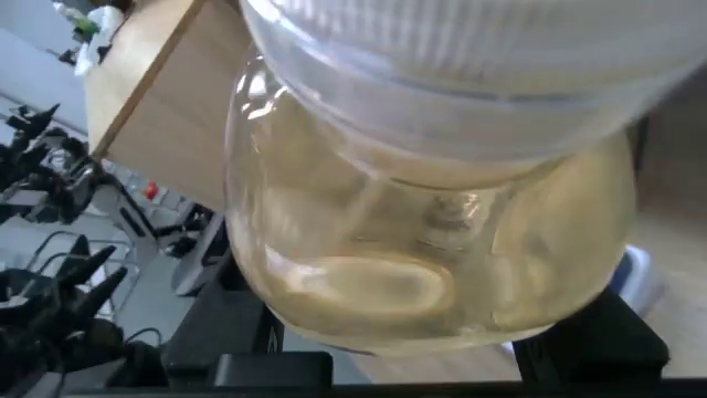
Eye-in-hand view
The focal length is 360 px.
When you look at this picture and think about how far things are from the camera, which would you say is nearer, the surface at (135, 230) or the surface at (631, 289)? Answer in a sentence. -> Between the surface at (135, 230) and the surface at (631, 289), the one more in the foreground is the surface at (631, 289).
Is the surface at (664, 242) less than 60 cm from the camera? Yes or no? -> yes
Please tell me the depth of the surface at (667, 168) as seen from the camera. Give it in centimetres. Answer in a sentence. -> Along the camera's viewing axis, the surface at (667, 168) is 28.7 cm out.
Taking the surface at (678, 243) as the closer one, how much farther is the surface at (207, 126)? Give it in centimetres. Answer in a sentence. -> Relative to the camera, the surface at (207, 126) is deeper than the surface at (678, 243) by 42.1 cm.
Depth estimate for the surface at (629, 279), please. Give it in centimetres. Answer in a sentence. -> Relative to the camera, the surface at (629, 279) sits at a depth of 26.9 cm.
Estimate, in the real 3D scene, the distance from the surface at (678, 243) to the surface at (631, 289). Give it in centimetres. Answer in a sentence. -> The Euclidean distance from the surface at (678, 243) to the surface at (631, 289) measures 4.7 cm.
